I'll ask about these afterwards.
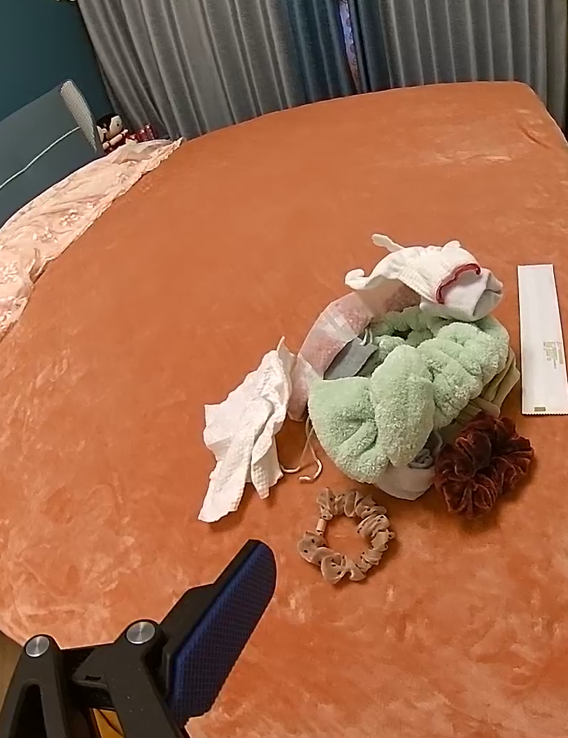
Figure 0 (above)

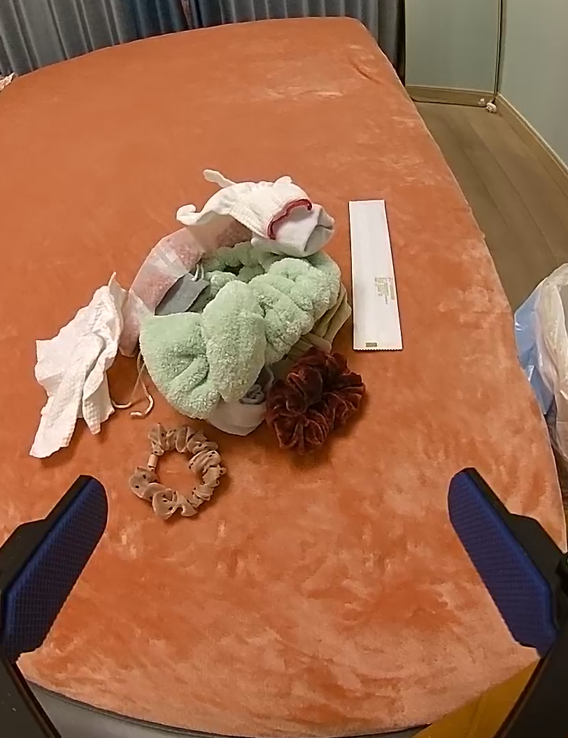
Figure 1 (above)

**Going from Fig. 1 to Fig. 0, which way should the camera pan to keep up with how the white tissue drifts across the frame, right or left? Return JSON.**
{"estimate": "right"}

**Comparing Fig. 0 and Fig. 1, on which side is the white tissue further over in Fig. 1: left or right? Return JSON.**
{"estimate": "left"}

